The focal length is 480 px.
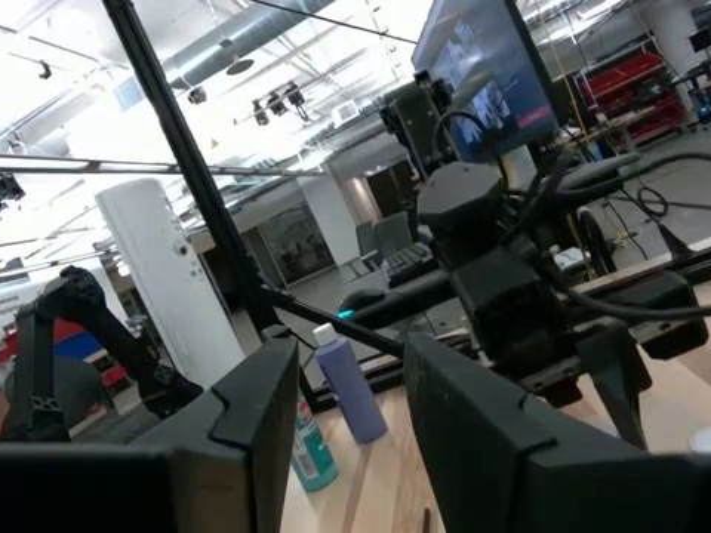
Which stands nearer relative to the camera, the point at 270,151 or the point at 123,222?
the point at 123,222

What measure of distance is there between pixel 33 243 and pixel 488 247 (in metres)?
5.25

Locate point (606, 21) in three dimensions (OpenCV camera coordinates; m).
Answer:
(2.546, -2.506, 5.165)

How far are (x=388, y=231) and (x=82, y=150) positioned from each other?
8.444ft

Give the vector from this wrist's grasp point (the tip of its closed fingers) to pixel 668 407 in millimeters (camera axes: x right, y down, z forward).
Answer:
(286, 111, 358)

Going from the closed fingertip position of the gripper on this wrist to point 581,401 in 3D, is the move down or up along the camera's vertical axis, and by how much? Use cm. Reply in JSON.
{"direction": "down", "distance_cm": 12.4}

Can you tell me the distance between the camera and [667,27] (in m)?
5.08

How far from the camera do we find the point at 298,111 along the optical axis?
522.1cm

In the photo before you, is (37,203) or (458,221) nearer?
(458,221)

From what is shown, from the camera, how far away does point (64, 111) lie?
3.67m

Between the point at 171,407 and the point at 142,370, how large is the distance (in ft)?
0.29

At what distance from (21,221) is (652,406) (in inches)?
209.71

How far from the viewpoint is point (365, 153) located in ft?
17.62

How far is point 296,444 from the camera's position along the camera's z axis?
57.2cm

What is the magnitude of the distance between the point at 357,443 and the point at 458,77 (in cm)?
100.8

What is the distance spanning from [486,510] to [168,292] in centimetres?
418.6

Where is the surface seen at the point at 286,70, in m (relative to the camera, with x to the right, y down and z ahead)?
(-0.736, -2.070, 5.022)

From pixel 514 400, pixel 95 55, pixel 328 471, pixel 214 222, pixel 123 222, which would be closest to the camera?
pixel 514 400

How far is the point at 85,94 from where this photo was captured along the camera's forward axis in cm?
363.3

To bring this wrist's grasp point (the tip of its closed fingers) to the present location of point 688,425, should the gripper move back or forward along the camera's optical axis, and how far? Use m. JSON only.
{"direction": "forward", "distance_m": 0.325}

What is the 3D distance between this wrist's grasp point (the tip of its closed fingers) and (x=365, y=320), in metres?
1.04

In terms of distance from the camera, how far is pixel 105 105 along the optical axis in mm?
3714

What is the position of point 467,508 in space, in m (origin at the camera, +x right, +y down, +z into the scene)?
(0.017, 0.038, 0.076)

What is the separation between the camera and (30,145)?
12.298 ft

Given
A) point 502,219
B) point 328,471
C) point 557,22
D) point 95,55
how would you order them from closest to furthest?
point 502,219 < point 328,471 < point 95,55 < point 557,22

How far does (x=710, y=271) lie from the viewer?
27.63 inches
